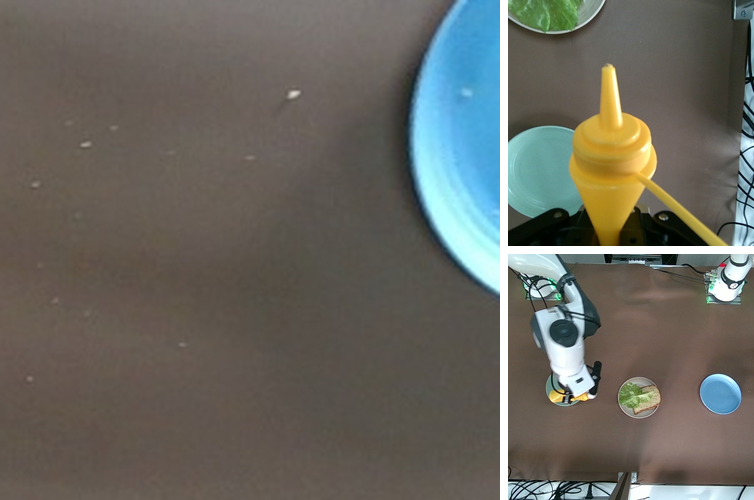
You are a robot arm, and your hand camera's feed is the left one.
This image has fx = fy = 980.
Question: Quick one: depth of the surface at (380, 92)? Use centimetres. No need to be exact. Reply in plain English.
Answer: It's 47 centimeters away.

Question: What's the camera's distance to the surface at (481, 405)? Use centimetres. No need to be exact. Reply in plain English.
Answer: It's roughly 54 centimeters from the lens.

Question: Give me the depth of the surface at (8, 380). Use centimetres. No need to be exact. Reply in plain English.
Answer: About 52 centimeters from the camera.

